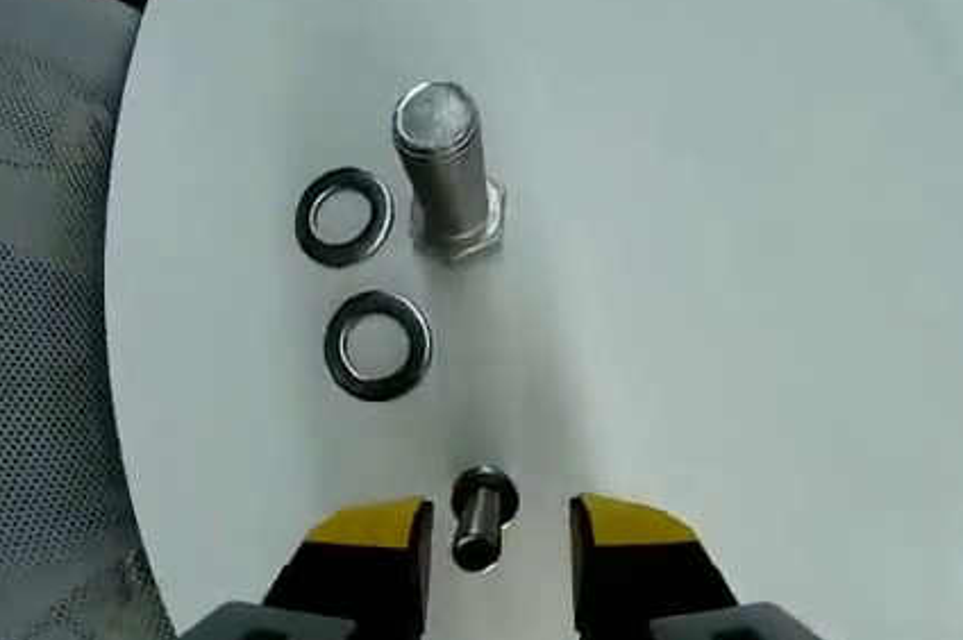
(1) How much jaw opening does the threaded stud require? No need to be exact.
Solution: Roughly 2 centimeters
(2) Identify the one closer to the camera: the threaded stud or the white table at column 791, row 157.
Solution: The threaded stud
